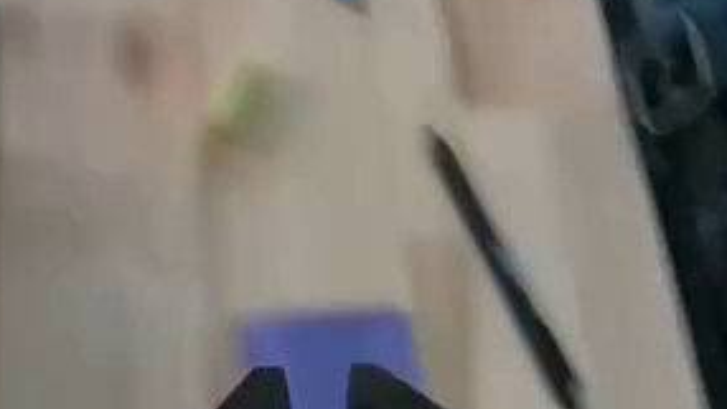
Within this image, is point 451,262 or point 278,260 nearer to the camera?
point 278,260

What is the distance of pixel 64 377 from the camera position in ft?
1.015

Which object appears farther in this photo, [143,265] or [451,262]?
[451,262]

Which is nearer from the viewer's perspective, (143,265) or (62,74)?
(143,265)

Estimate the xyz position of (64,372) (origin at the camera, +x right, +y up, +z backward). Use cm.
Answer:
(-11.8, -6.6, -31.0)

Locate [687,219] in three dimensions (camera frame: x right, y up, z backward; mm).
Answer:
(158, -9, -432)

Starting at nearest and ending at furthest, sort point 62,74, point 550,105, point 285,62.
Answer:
point 62,74 < point 285,62 < point 550,105

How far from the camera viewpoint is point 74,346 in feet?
1.035

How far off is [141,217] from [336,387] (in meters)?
0.110

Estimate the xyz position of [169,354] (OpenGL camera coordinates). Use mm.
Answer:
(-80, -61, -326)

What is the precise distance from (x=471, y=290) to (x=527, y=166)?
0.076 metres

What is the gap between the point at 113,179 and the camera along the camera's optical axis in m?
0.350

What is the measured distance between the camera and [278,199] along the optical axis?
14.58 inches

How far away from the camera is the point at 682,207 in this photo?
1.429ft

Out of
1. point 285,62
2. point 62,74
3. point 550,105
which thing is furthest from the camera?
point 550,105

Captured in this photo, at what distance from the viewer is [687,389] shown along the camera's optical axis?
39.6cm

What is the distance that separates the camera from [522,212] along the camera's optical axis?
0.408 m

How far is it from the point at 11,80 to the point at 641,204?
0.309 m

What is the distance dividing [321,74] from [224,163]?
0.230ft

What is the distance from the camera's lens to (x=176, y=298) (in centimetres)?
33.7

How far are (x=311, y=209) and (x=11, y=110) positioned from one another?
14.0 cm

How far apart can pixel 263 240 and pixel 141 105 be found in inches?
3.29

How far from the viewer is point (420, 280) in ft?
1.233
